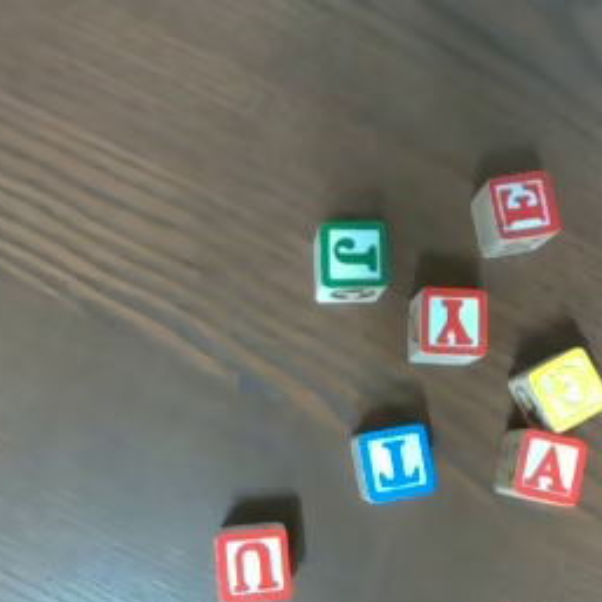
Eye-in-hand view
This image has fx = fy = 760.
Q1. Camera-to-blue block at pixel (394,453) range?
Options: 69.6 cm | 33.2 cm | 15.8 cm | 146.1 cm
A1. 33.2 cm

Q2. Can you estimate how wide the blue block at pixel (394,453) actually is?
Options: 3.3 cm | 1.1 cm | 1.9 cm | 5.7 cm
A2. 3.3 cm

